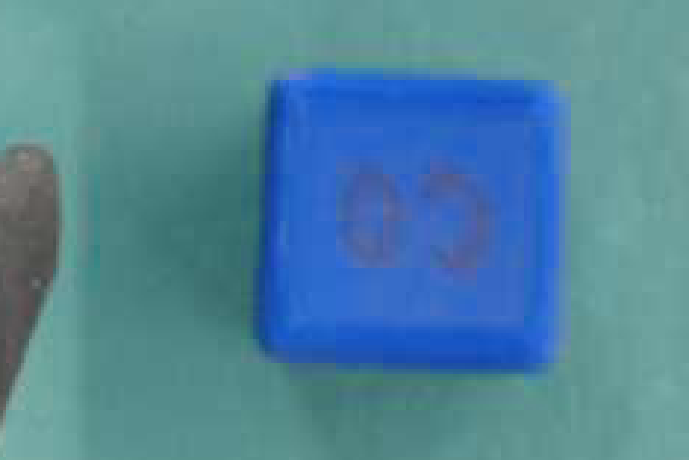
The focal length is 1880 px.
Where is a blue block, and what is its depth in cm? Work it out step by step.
Position in the image: (413, 187)
Endpoints: (266, 215), (557, 228)
Size in the image = √((557 − 266)² + (228 − 215)²) = 291 px
Actual size ≈ 3.8 cm
Depth = focal length × actual size ÷ size in the image = 1880 × 3.8 ÷ 291 = 24.5 cm
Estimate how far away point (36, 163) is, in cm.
16.3
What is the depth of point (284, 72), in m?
0.286
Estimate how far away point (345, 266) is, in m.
0.240
